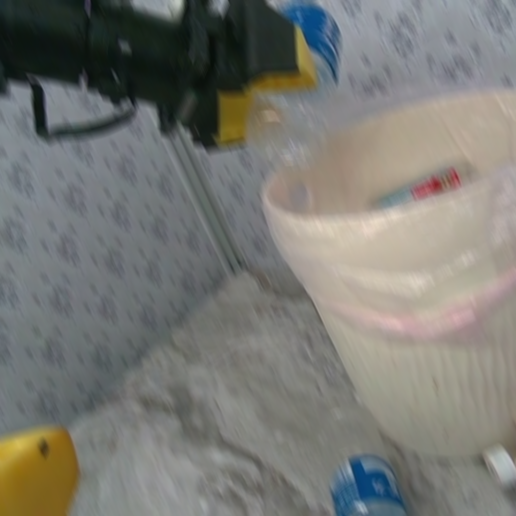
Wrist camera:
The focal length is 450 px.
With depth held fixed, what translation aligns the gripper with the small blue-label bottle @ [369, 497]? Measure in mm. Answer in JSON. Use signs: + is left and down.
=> {"left_mm": -67, "down_mm": 269}
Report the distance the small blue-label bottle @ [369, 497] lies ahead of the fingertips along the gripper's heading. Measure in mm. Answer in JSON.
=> {"value_mm": 202}
